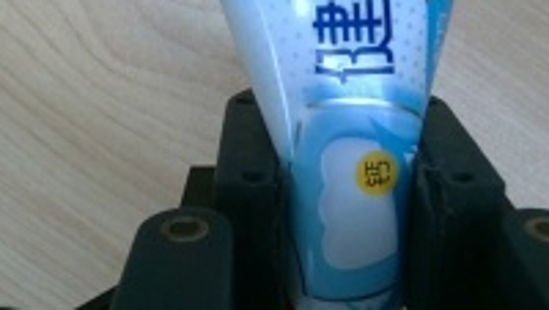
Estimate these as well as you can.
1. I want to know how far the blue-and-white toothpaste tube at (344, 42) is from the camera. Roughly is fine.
Somewhere near 8 cm.
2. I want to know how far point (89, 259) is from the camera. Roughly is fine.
Somewhere near 19 cm.
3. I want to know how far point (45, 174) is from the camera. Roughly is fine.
Somewhere near 19 cm.
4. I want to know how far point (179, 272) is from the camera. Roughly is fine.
Somewhere near 6 cm.
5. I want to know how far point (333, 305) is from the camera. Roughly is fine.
Somewhere near 9 cm.
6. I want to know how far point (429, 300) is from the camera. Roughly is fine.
Somewhere near 8 cm.
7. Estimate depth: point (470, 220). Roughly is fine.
It's 8 cm away.
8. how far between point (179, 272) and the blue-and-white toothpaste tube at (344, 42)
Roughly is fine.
Straight line: 4 cm.
